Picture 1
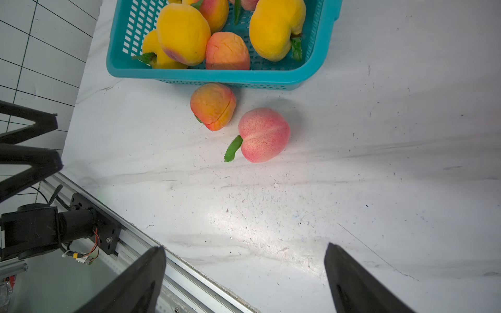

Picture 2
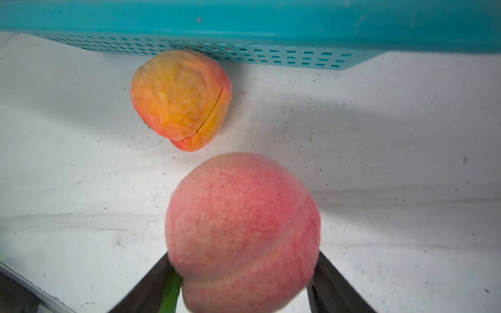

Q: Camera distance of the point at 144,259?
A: 7.7 in
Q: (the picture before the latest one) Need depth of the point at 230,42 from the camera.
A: 10.1 in
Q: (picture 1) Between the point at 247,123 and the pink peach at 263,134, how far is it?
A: 1.0 in
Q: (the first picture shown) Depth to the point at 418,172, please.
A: 8.5 in
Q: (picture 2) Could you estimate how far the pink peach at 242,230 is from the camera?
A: 2.7 in
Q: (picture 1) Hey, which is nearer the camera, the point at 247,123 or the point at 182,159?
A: The point at 247,123
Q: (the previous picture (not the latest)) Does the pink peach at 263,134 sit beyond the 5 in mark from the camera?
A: Yep
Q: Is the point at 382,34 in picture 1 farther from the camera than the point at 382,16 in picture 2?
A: Yep
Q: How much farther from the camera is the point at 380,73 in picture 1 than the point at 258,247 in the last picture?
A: 6.8 in
